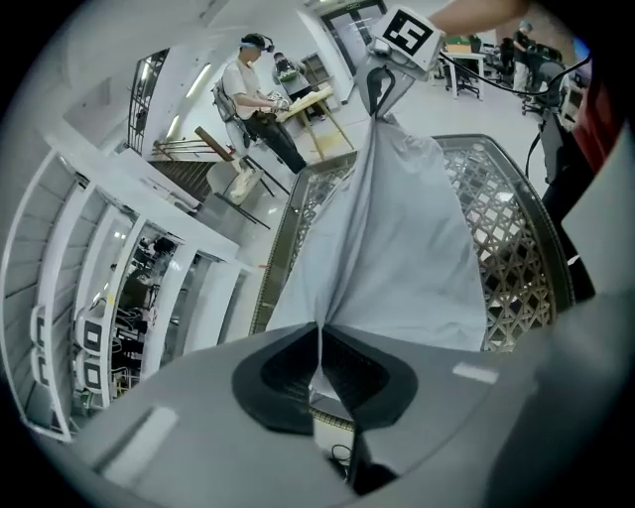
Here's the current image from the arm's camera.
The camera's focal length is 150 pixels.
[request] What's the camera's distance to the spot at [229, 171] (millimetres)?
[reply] 1366
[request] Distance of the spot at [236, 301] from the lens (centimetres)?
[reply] 135.5
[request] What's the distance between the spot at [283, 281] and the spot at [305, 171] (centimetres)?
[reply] 37.6
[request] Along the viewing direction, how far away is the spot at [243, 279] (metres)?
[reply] 1.444
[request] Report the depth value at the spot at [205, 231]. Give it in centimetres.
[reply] 137.1
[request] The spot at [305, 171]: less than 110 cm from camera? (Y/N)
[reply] Y
